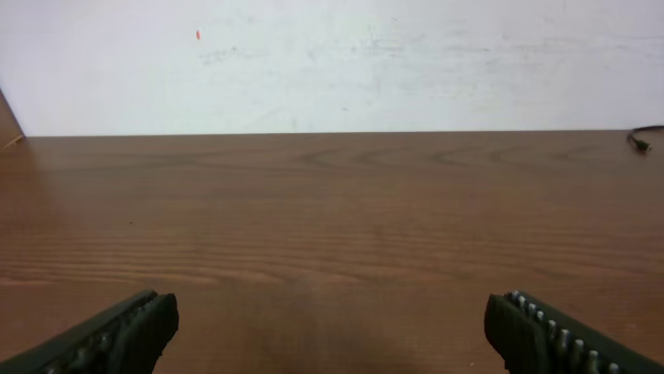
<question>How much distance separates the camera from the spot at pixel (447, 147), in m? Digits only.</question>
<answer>0.560</answer>
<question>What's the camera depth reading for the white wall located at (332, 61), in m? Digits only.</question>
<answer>0.557</answer>
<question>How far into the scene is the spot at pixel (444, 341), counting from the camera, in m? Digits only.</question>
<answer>0.267</answer>
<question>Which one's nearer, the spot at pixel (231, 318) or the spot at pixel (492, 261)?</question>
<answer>spot at pixel (231, 318)</answer>
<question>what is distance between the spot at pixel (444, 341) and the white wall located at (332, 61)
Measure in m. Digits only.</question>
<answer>0.445</answer>
